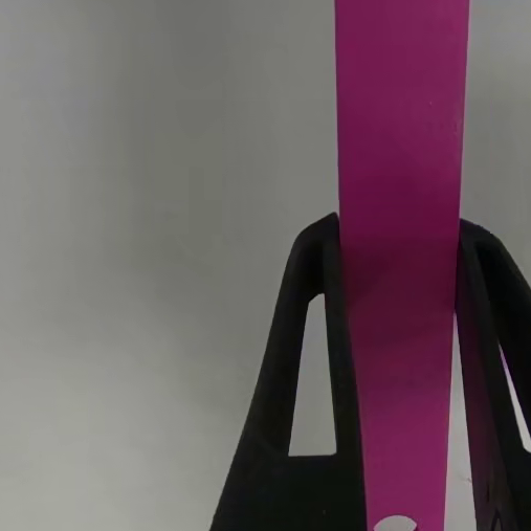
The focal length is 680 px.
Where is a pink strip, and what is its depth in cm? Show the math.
Location: (405, 108)
Edge pixels: (339, 234), (459, 234)
Size in pixels = 459 − 339 = 120 px
Physical size ≈ 2.0 cm
Depth = focal length × physical size / size in pixels = 680 × 2.0 / 120 = 11.3 cm
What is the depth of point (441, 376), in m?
0.125
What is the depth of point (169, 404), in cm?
18.1
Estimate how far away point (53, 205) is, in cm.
17.0
